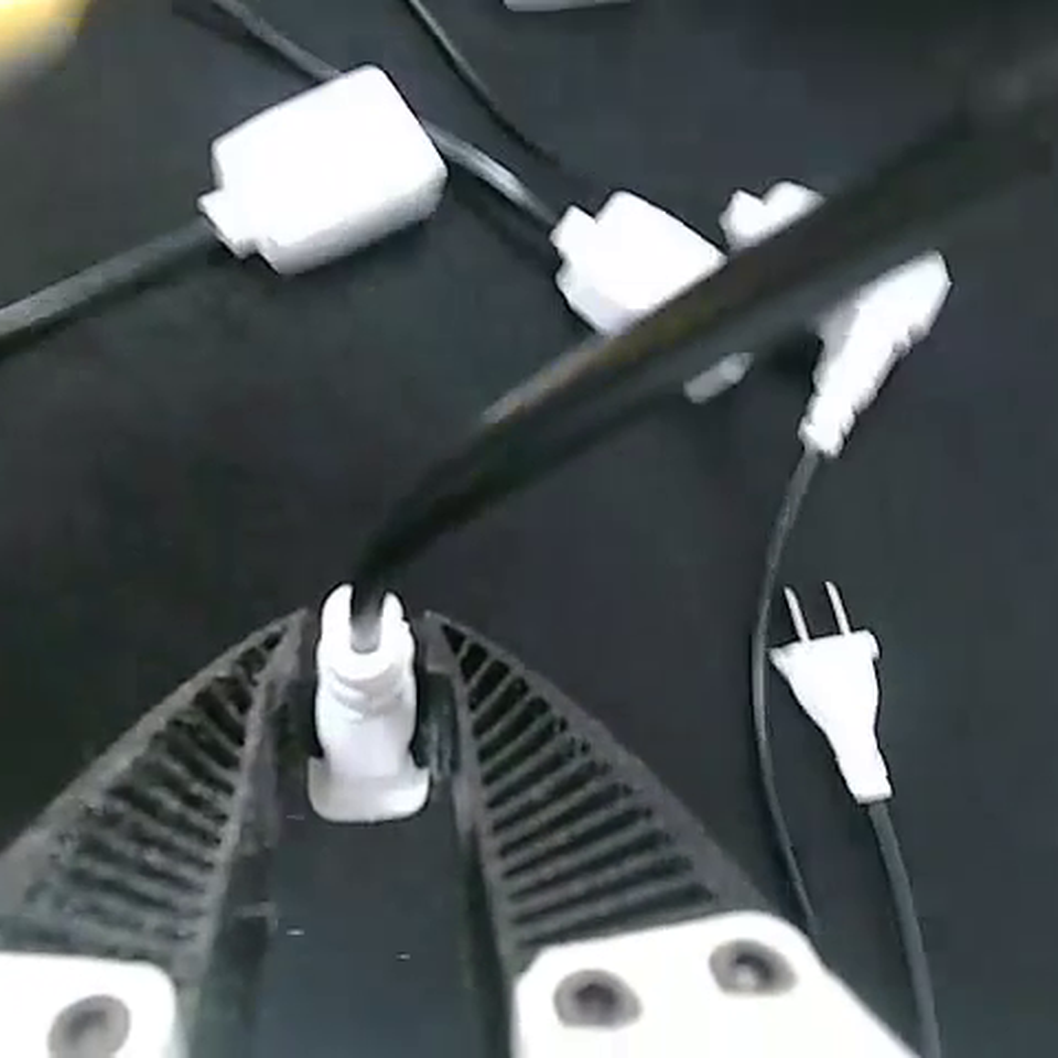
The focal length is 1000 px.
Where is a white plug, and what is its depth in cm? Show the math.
Pixel: (369, 737)
Edge pixels: (316, 703), (415, 703)
Size in the image = 415 - 316 = 99 px
True size ~ 1.2 cm
Depth = focal length * true size / size in the image = 1000 * 1.2 / 99 = 12.1 cm
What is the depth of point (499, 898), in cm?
8.7
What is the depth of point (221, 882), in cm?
8.7
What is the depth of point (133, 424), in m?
0.235
